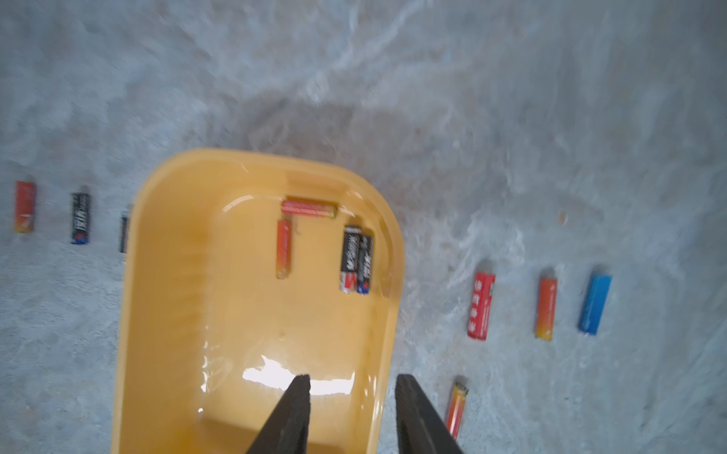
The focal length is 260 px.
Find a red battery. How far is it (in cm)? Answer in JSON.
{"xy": [478, 324], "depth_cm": 19.0}
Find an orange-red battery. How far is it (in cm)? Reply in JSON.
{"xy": [284, 224], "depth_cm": 20.3}
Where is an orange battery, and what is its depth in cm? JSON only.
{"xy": [549, 284], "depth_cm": 18.7}
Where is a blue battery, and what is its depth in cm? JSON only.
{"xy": [596, 295], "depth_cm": 18.5}
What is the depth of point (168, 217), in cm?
17.0
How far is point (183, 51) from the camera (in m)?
0.217
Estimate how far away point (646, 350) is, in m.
0.191
